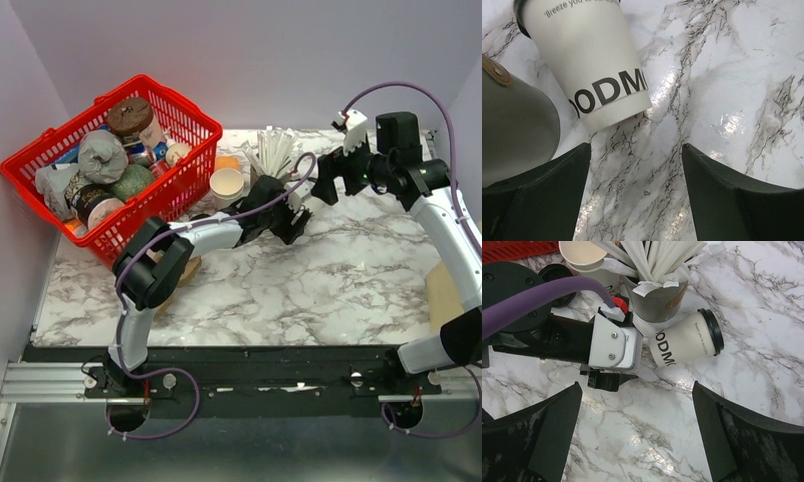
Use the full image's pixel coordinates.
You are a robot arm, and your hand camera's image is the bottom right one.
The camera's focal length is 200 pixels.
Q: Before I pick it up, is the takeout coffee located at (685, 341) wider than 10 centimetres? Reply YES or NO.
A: NO
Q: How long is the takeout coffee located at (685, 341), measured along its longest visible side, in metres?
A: 0.123 metres
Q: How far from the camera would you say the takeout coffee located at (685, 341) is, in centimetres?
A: 33.5 centimetres
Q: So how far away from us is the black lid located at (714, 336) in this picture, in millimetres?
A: 318 millimetres
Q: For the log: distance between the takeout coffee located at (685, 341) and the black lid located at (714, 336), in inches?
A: 1.8 inches
